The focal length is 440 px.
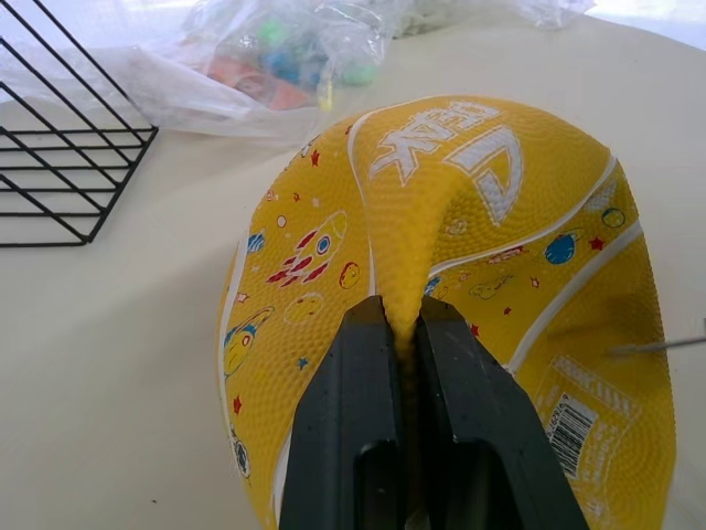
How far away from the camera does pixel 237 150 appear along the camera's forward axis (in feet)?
1.21

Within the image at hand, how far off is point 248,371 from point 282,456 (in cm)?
3.0

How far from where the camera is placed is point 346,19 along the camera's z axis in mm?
456

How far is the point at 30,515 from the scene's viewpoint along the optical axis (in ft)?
0.60

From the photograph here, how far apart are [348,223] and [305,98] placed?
0.31 m

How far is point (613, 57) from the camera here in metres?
0.48

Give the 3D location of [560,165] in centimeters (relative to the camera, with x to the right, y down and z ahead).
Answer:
(6.1, -2.9, 12.5)

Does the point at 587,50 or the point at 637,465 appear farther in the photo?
the point at 587,50

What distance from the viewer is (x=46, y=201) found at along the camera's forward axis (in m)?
0.32

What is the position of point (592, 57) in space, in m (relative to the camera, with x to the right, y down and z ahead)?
(0.271, -0.231, 0.481)

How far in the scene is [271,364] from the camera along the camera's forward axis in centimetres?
11.5

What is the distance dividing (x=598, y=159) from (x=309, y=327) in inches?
4.31

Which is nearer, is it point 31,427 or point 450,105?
point 450,105

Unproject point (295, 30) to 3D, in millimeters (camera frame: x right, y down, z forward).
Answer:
(-57, -234, 434)

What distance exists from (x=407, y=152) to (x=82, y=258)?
0.27 m

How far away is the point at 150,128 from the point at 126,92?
0.04 meters

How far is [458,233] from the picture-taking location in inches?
3.92

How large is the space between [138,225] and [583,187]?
0.28 meters

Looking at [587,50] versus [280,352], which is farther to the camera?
[587,50]

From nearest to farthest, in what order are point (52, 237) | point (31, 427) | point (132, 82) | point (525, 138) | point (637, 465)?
point (525, 138)
point (637, 465)
point (31, 427)
point (52, 237)
point (132, 82)

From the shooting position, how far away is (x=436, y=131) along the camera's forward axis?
0.10m

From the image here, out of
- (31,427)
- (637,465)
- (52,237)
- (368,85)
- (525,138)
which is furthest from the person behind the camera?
(368,85)

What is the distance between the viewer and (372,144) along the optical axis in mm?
108
